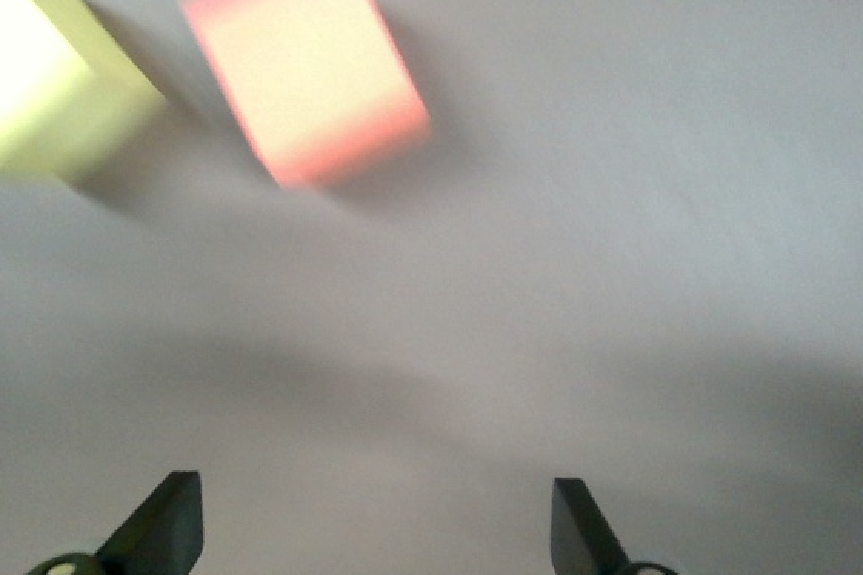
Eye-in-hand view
Query: How far do the fingertips need to slide left or right to match up with the yellow block @ 29,91?
Result: I'd say 5.0 inches left.
Query: Is the orange-red block @ 289,28 to your left, gripper-wise? Return a boolean.
Result: True
Query: What's the vertical misalignment between the gripper heading and the yellow block @ 29,91, seen in the wrist cam?
Result: It's 4.9 inches up.
Query: How far must the end effector move forward until its tips are level with the yellow block @ 29,91?
Result: 2.2 inches in the pointing direction.
Query: In the direction the gripper is pointing, how far off is the orange-red block @ 289,28?
Result: 1.9 inches along the approach axis.
Query: Which way, up or down in the wrist camera picture, should the jaws move so they point straight at the orange-red block @ 289,28?
Result: Go up to aim at the orange-red block @ 289,28.
